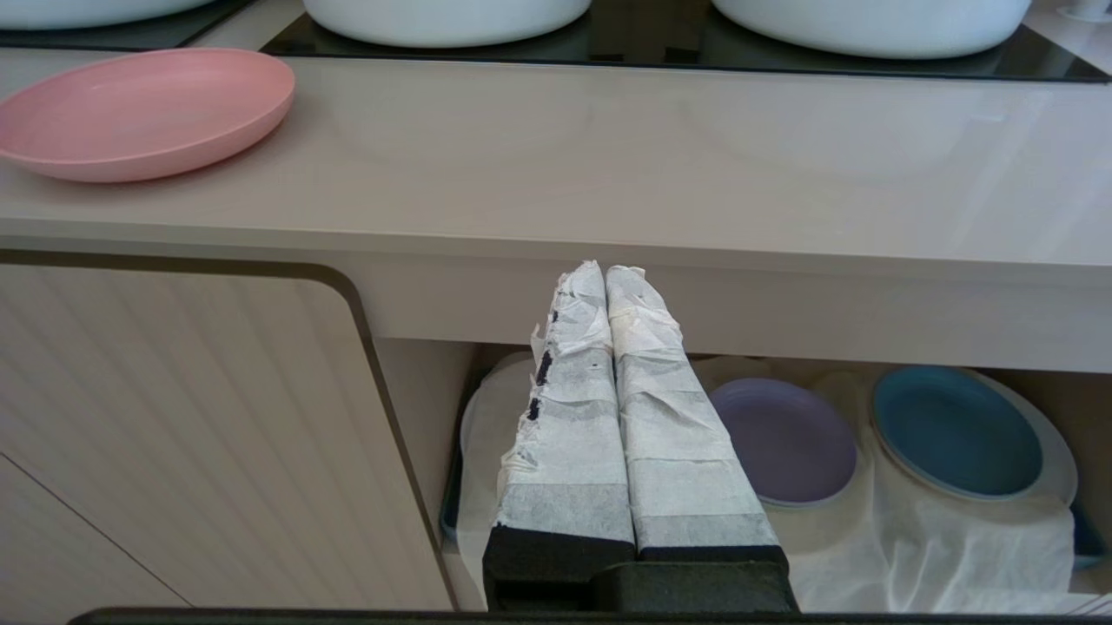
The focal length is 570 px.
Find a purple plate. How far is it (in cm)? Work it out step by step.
Pixel: (787, 440)
Opposite edges: (763, 378), (822, 499)
Span in the image = √((822 − 763)² + (499 − 378)²) = 135 px
Physical span ≈ 17.3 cm
Depth = focal length × physical span / span in the image = 570 × 17.3 / 135 = 73.0 cm
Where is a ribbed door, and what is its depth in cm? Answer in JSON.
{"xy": [191, 433], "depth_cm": 49.2}
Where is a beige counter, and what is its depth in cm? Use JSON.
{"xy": [661, 174], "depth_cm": 39.2}
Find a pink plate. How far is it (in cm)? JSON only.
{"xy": [143, 110], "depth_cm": 44.7}
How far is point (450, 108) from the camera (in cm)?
45.6
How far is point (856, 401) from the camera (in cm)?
76.2
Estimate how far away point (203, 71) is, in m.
0.475
